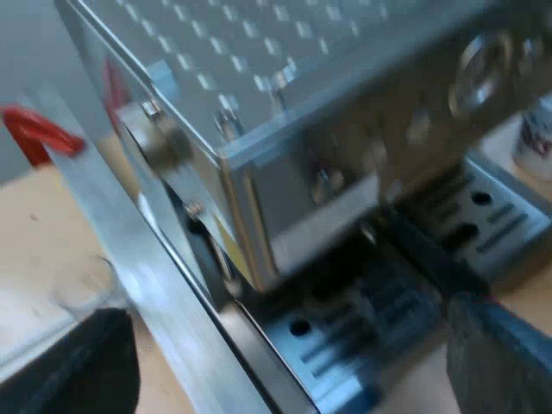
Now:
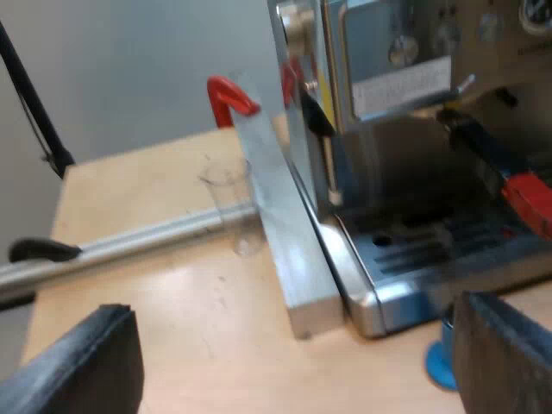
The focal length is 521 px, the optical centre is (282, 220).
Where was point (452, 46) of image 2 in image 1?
[379, 160]
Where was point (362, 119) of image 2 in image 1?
[284, 267]
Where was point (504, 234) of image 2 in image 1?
[423, 289]
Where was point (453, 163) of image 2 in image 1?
hidden
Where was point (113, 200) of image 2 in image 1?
out of view
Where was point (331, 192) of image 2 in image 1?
[227, 282]
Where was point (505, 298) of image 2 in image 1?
[434, 351]
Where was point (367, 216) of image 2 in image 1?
[272, 294]
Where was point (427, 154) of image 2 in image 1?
hidden
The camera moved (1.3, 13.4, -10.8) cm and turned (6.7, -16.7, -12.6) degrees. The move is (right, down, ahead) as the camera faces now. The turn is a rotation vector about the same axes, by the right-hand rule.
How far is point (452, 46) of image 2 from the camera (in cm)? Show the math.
Match in image 1: (379, 160)
Lens distortion: small
Without the rotation = (379, 160) rotated by (-6.7, 16.7, 12.6) degrees = (554, 261)
Shift in y = 261 - 46 = 215 px
Pixels from centre = 261 - 220 = 41 px
Depth = (focal length · move down - pixels from centre · move ahead) / shift = (521 · 13.4 - 41 · (-10.8)) / 215 = (6981.4 - (-442.8)) / 215 = 7424.2 / 215 = 34.5 cm
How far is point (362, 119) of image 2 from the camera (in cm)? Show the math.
Match in image 1: (284, 267)
Lens distortion: small
Without the rotation = (284, 267) rotated by (-6.7, 16.7, 12.6) degrees = (423, 349)
Shift in y = 349 - 119 = 230 px
Pixels from centre = 349 - 220 = 129 px
Depth = (focal length · move down - pixels from centre · move ahead) / shift = (521 · 13.4 - 129 · (-10.8)) / 230 = (6981.4 - (-1393.2)) / 230 = 8374.6 / 230 = 36.4 cm
